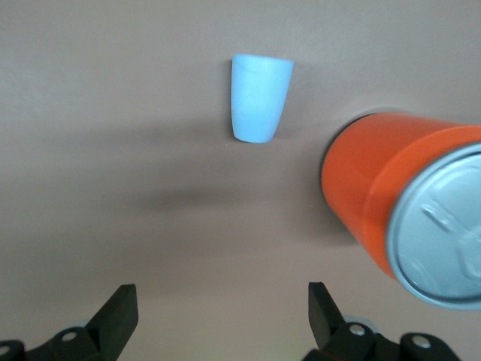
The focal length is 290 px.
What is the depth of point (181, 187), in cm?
45.3
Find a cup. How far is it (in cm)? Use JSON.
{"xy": [261, 78], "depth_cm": 33.9}
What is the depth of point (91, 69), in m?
0.399
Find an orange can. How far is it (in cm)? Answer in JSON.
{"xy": [401, 174], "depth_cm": 25.8}
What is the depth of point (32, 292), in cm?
51.7
